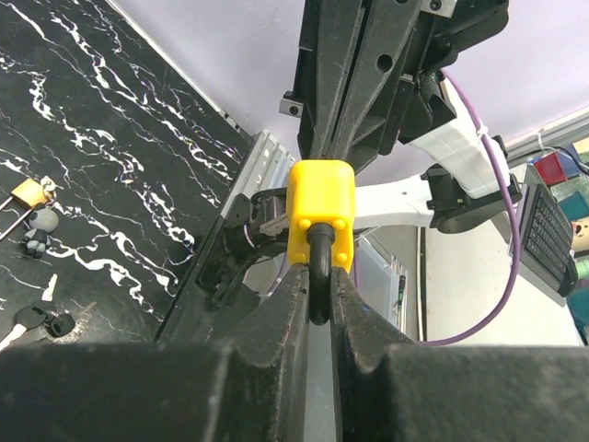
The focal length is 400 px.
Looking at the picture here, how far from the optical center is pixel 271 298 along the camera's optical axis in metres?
0.10

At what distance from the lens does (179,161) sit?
64.7cm

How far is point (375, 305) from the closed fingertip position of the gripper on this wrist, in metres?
0.82

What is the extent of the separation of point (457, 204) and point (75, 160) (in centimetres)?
49.5

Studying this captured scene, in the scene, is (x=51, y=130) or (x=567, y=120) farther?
(x=567, y=120)

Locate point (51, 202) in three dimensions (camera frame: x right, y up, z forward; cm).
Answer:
(-27.7, 2.1, 47.4)

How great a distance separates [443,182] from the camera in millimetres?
522

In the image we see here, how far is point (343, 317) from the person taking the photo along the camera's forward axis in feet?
0.30

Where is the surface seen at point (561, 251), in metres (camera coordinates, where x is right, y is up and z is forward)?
(0.600, -0.069, 0.842)

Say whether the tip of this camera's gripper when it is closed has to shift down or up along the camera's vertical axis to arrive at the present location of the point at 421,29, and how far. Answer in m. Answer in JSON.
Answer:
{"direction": "up", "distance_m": 0.129}

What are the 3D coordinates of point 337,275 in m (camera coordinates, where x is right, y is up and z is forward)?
(0.014, -0.017, 0.124)

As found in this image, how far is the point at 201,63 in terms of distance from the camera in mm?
753

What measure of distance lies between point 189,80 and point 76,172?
1.003ft

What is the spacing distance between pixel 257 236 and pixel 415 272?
260.8cm

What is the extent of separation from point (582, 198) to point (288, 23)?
287.8 centimetres

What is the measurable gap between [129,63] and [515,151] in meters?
0.68

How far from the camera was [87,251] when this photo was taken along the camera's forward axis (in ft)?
1.61

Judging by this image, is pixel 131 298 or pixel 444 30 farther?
pixel 131 298

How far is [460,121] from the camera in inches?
14.48

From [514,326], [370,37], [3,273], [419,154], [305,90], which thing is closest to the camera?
[370,37]

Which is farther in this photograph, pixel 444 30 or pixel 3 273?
pixel 3 273

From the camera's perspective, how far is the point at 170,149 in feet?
2.11

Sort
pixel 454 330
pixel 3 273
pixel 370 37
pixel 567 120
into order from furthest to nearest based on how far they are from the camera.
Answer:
pixel 454 330, pixel 567 120, pixel 3 273, pixel 370 37

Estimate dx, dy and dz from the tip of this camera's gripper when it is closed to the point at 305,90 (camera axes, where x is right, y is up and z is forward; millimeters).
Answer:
(-2, 99, 95)

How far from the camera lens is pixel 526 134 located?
2.303 ft

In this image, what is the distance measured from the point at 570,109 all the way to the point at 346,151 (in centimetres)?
67.0

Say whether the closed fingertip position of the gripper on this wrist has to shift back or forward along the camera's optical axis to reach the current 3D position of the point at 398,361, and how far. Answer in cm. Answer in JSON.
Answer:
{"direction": "back", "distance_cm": 11.7}
